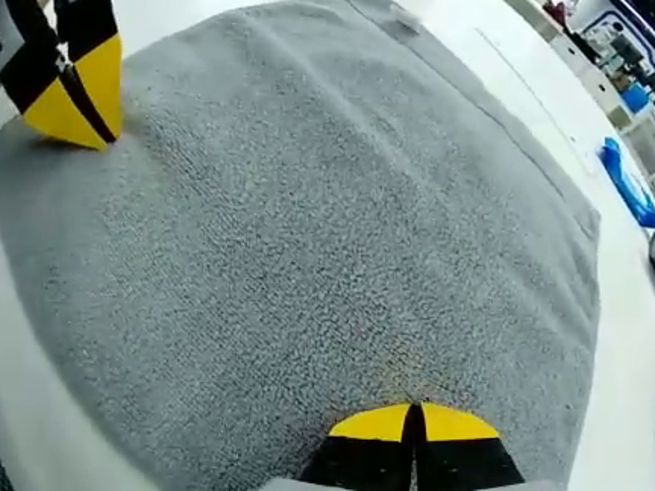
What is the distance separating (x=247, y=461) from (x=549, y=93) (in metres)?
0.576

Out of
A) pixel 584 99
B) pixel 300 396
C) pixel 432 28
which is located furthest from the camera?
pixel 584 99

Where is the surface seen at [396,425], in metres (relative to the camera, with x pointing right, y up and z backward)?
(0.018, -0.054, -0.084)

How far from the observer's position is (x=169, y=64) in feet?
0.458

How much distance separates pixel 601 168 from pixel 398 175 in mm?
419

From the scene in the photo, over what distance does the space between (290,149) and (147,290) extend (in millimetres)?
86

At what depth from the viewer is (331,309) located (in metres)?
0.122

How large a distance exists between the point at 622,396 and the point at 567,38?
2832mm

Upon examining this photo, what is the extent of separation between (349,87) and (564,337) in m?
0.209

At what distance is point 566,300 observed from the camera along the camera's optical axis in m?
0.168

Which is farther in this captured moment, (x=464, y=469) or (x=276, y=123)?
(x=276, y=123)

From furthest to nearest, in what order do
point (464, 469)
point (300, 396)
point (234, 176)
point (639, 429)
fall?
point (639, 429) → point (234, 176) → point (300, 396) → point (464, 469)

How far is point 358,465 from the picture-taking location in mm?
66

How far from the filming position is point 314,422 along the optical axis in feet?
0.333

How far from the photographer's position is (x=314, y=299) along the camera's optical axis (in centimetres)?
12.2

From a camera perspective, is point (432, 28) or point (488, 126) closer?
point (488, 126)

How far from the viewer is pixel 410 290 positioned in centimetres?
13.6

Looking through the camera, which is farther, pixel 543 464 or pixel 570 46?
pixel 570 46

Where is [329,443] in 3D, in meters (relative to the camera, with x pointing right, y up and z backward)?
(-0.002, -0.054, -0.076)

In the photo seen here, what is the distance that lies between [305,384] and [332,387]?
0.034ft

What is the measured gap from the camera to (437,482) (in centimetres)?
5.4

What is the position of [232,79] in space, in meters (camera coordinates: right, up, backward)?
(-0.055, 0.087, -0.150)

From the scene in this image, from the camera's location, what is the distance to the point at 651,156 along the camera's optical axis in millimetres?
1420
